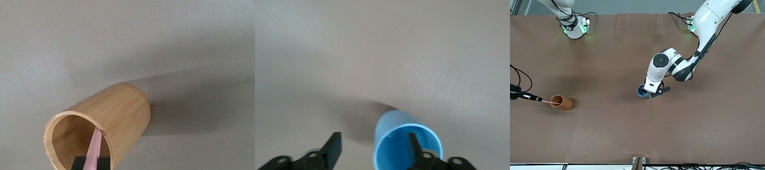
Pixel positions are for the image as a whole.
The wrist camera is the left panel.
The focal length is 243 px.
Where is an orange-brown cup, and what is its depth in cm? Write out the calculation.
Position in the image: (107, 118)
Edges: (83, 100), (116, 165)
Apparent size = √((116 - 83)² + (165 - 100)²) = 73 px
True size ≈ 7.8 cm
Depth = focal length × true size / apparent size = 243 × 7.8 / 73 = 26.0 cm
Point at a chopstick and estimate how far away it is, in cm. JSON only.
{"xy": [95, 150], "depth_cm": 17.4}
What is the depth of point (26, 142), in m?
0.462
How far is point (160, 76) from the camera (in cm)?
32.4
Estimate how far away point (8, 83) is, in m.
0.446
